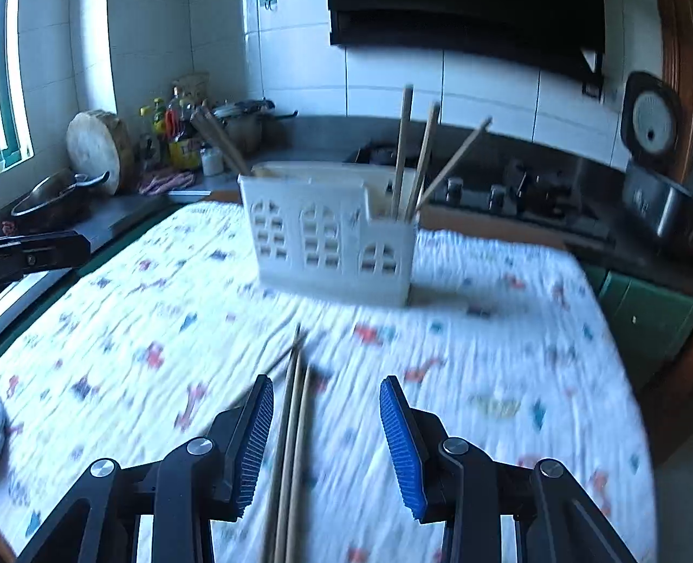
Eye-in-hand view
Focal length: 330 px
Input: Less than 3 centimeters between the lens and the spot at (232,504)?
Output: no
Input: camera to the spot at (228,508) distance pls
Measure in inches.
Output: ~2.3 inches
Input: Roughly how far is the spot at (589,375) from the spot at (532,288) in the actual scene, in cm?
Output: ~16.1 centimeters
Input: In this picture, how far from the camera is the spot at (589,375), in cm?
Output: ~28.8 centimeters
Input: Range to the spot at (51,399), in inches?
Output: ~9.5 inches
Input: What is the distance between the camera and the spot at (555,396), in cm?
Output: ~26.7 centimeters
